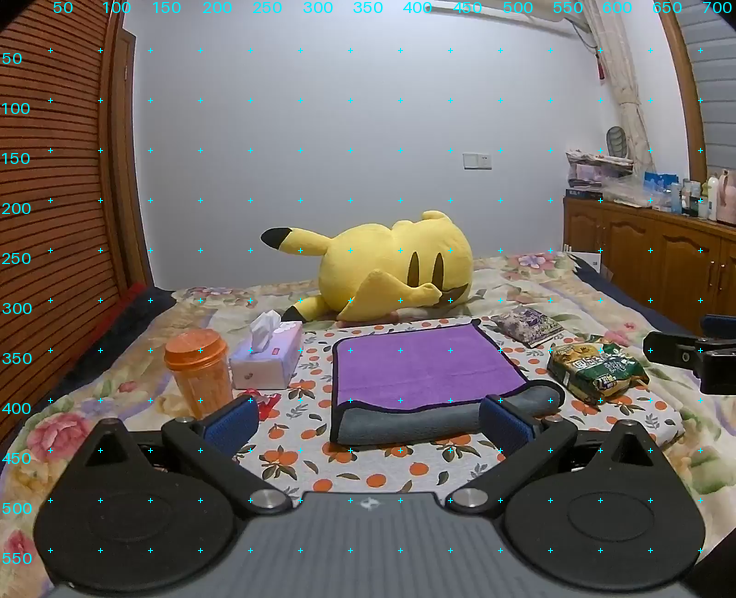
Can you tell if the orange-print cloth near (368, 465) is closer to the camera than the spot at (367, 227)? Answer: yep
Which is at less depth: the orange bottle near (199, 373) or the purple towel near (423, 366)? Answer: orange bottle
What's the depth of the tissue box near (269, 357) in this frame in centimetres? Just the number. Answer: 50.3
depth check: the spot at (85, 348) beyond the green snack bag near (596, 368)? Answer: yep
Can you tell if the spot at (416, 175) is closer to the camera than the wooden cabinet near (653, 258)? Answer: nope
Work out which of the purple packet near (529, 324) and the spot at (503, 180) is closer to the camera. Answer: purple packet near (529, 324)
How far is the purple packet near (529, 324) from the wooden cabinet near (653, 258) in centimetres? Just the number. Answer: 113.4
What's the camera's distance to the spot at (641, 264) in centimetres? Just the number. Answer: 123.3
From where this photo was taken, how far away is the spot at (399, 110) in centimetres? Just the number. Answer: 160.6
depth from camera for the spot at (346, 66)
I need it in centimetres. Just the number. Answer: 149.2
